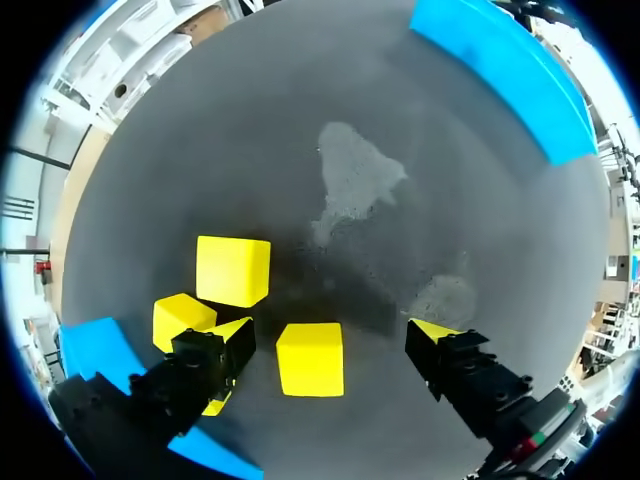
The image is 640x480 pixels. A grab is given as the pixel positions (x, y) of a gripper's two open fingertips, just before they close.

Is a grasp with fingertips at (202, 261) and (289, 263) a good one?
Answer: Yes

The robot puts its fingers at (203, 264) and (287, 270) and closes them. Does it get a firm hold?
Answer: Yes

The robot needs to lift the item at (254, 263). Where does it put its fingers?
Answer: [[189, 263], [309, 267]]

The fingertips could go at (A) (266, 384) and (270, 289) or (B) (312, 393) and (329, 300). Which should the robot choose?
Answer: B

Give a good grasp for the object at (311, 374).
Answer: [[268, 349], [361, 350]]

